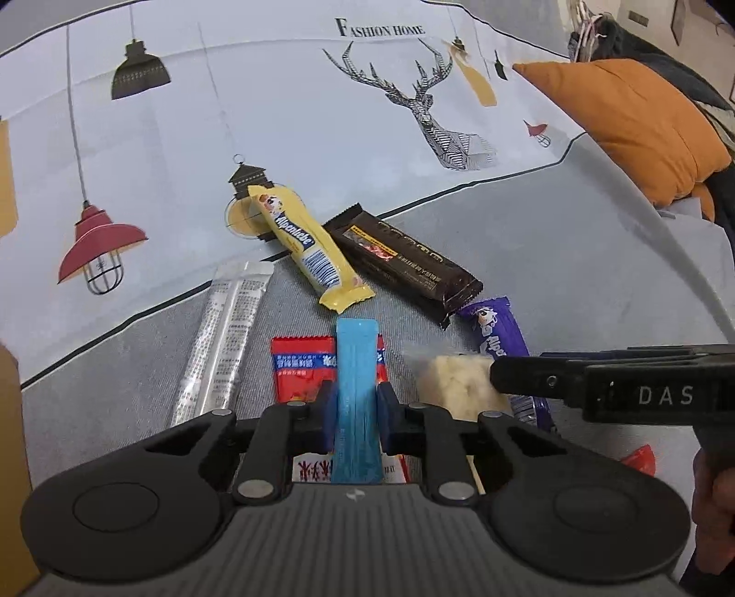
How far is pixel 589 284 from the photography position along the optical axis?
0.848ft

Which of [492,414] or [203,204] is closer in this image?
[492,414]

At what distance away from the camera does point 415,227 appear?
10.87 inches

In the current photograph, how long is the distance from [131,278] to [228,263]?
2.84 inches

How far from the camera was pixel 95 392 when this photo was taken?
0.502 ft

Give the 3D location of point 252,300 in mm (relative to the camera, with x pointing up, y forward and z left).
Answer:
(5, 202, 65)

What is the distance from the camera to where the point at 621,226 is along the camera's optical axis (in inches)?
13.60

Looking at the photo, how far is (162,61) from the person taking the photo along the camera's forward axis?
0.681ft

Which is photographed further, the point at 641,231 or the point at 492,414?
the point at 641,231

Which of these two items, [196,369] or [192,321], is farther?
[192,321]

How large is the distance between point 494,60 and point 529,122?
0.145m

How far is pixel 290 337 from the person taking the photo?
7.49 inches

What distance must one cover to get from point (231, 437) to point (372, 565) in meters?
0.058

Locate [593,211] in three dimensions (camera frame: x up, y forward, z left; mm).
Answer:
(124, 353, -300)

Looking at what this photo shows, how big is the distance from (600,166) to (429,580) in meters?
0.559

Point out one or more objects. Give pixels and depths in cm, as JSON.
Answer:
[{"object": "silver sachet", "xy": [225, 340], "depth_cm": 18.1}, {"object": "pale rice cake pack", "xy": [454, 381], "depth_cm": 16.1}, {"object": "yellow bar", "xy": [308, 250], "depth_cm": 21.2}, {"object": "blue stick pack", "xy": [356, 394], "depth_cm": 15.3}, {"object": "red sachet", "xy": [299, 369], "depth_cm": 17.6}, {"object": "dark chocolate bar", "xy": [404, 264], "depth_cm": 22.8}]

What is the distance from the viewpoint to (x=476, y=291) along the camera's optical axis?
22.8 cm

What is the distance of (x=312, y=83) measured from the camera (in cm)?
28.7
